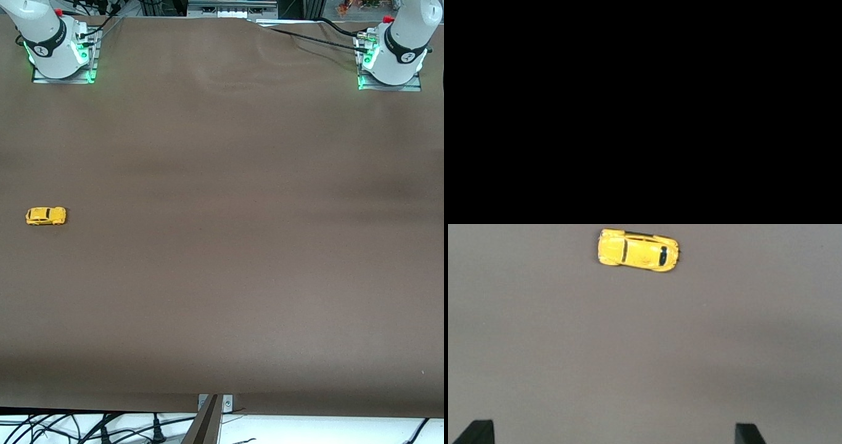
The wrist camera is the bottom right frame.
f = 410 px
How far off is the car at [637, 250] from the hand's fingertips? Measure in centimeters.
37.4

